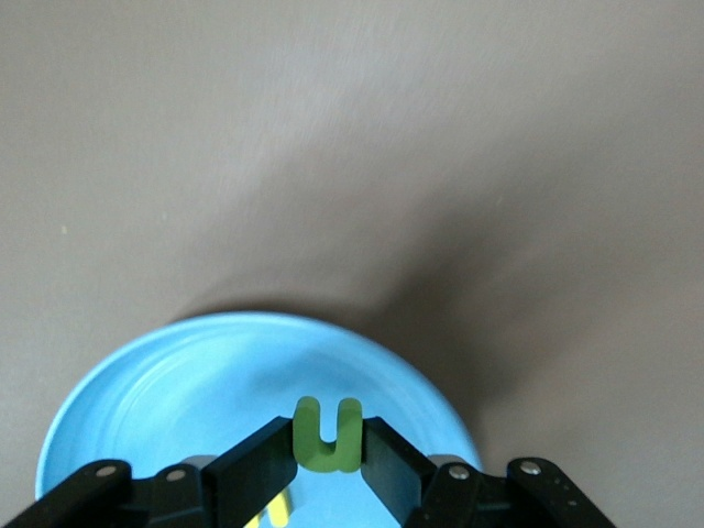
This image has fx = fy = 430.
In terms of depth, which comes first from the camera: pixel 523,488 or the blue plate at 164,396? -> Pixel 523,488
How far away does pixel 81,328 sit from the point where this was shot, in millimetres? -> 194 millimetres
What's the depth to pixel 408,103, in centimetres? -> 17.1 centimetres
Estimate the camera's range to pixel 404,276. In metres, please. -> 0.187 metres
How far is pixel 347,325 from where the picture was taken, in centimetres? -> 19.2 centimetres
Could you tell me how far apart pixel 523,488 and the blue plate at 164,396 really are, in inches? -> 6.2 inches
